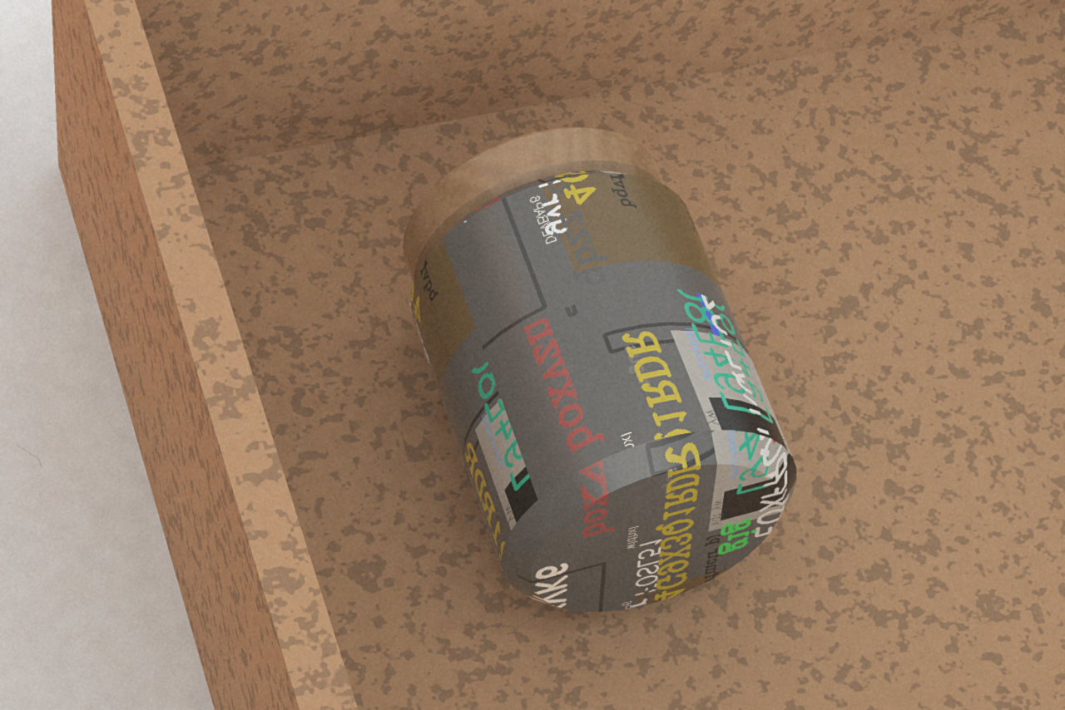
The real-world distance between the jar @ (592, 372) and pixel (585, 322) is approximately 1.4 centimeters.
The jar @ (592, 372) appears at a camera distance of 75.1 centimeters.
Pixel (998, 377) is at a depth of 85.8 centimeters.
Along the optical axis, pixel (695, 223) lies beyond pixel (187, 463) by 14.3 centimeters.
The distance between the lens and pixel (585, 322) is 75.9 centimeters.
